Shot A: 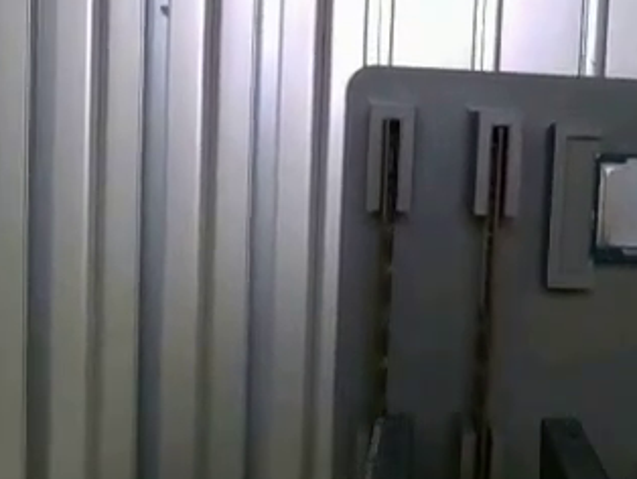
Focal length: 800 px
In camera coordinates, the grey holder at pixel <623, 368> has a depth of 11.1 inches.
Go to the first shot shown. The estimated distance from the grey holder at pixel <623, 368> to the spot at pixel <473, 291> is 2.5 inches.
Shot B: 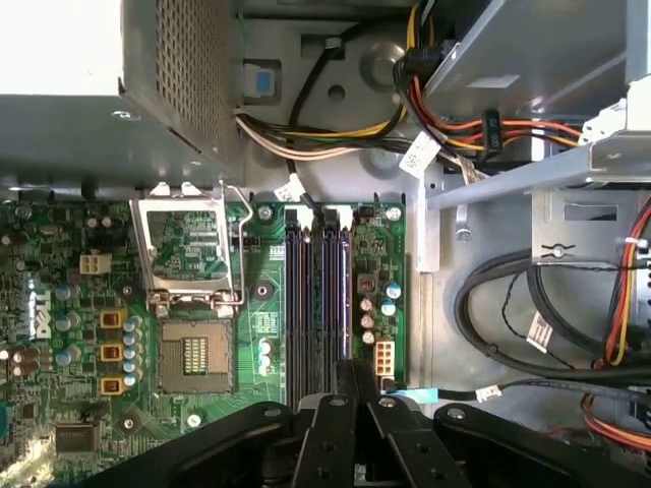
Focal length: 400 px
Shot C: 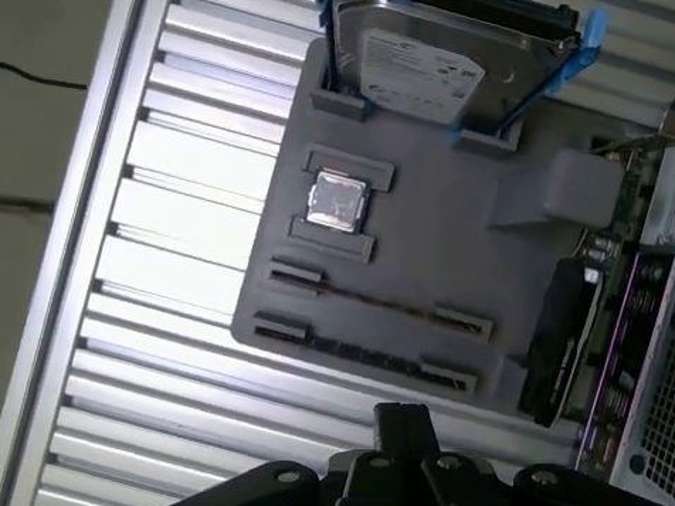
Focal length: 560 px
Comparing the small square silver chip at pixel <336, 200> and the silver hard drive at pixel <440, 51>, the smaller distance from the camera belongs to the silver hard drive.
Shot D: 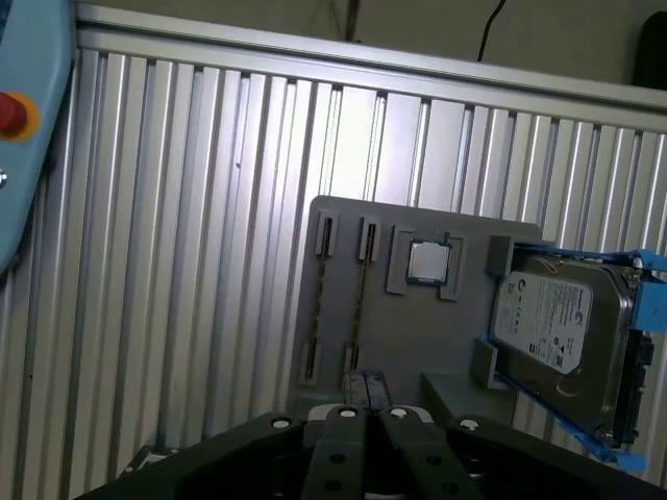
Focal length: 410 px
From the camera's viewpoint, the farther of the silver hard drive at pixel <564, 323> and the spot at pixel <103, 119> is the spot at pixel <103, 119>.
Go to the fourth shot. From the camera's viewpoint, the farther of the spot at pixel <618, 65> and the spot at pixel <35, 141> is the spot at pixel <618, 65>.
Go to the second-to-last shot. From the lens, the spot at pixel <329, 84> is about 13.2 inches away.
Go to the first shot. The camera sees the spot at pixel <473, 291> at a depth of 11.1 inches.
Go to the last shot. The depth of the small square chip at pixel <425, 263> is 13.6 inches.
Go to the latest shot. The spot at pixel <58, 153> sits 13.5 inches from the camera.
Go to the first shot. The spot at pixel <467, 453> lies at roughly 11.1 inches from the camera.
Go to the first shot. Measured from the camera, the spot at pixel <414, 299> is 11.2 inches away.
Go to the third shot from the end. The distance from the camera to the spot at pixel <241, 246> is 8.2 inches.
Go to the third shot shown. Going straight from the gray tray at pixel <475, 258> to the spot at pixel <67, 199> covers 10.6 inches.
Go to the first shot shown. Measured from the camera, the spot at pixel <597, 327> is 11.1 inches away.
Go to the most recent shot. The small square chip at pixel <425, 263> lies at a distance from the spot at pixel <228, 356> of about 7.5 inches.
